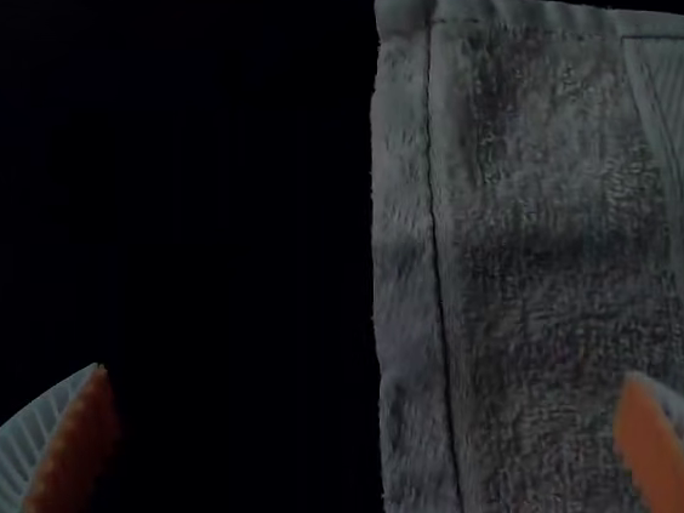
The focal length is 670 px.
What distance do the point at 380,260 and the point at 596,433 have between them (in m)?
0.055

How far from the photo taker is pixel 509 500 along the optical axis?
0.114m

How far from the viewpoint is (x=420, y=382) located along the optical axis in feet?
0.406

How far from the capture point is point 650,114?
0.137 metres

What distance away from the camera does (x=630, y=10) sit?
14.8 centimetres

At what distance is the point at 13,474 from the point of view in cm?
8.4

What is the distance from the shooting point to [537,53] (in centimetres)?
14.5

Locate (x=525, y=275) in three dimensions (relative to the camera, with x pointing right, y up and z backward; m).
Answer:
(0.036, -0.004, -0.128)

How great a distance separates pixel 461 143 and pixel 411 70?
22mm

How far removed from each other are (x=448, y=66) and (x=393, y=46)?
0.014m

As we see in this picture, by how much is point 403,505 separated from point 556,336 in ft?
0.143

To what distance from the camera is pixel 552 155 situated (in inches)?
5.35

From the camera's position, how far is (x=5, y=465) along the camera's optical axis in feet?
0.282

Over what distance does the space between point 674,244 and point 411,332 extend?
0.060 meters

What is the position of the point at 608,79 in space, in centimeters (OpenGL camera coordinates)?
(6.2, 4.2, -14.1)

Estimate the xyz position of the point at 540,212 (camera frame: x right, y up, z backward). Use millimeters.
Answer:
(40, 9, -132)

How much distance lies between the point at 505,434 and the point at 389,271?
3.9 centimetres

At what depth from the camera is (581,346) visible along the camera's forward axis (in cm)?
12.3
